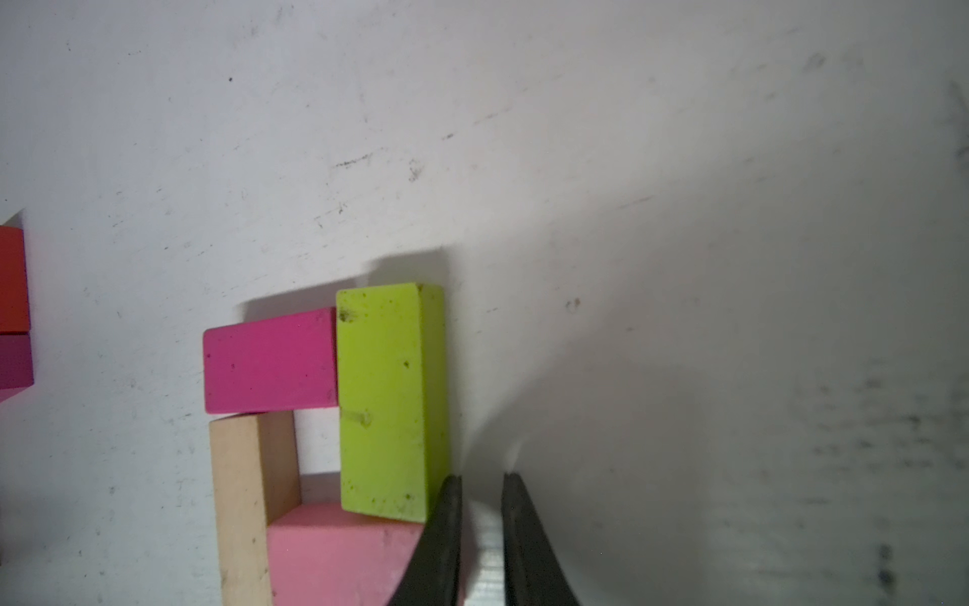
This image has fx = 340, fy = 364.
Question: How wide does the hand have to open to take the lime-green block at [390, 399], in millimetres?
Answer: 32 mm

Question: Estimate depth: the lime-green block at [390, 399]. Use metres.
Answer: 0.096 m

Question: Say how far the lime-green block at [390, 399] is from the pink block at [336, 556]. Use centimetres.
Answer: 4.8 cm

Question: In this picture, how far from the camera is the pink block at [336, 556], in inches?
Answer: 4.0 in

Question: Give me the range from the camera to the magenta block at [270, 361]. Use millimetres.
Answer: 112 mm

